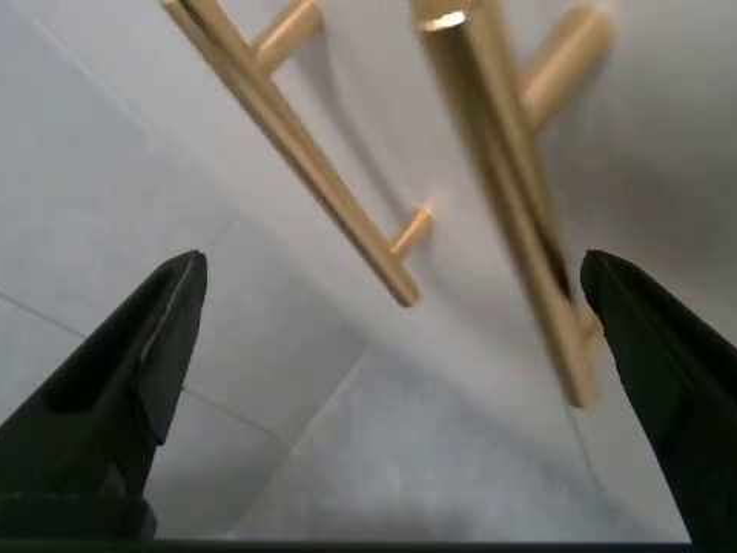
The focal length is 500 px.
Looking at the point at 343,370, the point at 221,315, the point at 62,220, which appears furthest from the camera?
the point at 343,370

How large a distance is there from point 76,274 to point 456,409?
1.844 ft

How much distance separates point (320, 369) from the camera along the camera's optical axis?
2.739 feet

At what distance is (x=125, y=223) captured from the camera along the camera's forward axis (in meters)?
0.54

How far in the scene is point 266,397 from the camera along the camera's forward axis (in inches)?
30.82

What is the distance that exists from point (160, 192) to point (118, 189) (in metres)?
0.04

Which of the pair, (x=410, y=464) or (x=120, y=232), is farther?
(x=410, y=464)

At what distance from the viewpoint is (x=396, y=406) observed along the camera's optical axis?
0.83 meters

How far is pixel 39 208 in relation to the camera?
1.579 feet

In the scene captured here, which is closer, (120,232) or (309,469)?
(120,232)

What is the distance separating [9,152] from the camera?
44.9 centimetres

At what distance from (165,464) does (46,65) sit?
1.750 ft

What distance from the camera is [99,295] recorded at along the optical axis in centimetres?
55.1

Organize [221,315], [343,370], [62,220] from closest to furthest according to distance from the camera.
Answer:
1. [62,220]
2. [221,315]
3. [343,370]

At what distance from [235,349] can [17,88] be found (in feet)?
1.32

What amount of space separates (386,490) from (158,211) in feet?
1.74

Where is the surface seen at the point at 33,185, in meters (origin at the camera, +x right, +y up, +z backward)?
(-0.323, 0.088, -0.471)

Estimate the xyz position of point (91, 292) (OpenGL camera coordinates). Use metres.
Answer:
(-0.307, -0.018, -0.544)

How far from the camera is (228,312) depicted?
668 millimetres

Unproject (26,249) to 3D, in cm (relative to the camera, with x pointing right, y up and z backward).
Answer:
(-34.2, 2.7, -48.9)

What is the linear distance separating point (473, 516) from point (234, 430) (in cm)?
37.6

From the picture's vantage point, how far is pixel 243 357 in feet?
2.36
